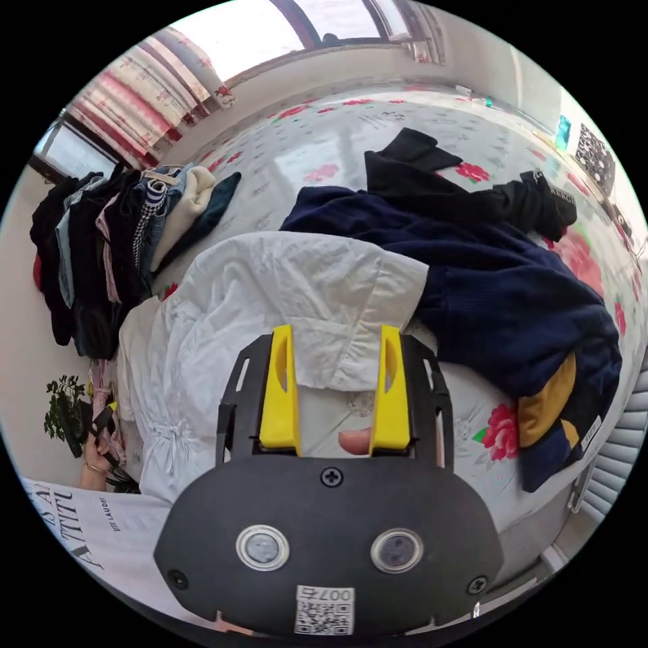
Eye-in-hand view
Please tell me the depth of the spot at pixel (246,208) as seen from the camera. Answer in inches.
17.2 in
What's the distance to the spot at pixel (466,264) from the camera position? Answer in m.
0.188 m
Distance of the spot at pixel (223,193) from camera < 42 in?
Yes
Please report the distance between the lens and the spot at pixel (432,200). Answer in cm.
20.9 cm
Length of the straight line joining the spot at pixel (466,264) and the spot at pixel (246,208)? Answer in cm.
52.9 cm
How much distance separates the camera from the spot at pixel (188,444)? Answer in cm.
29.1 cm
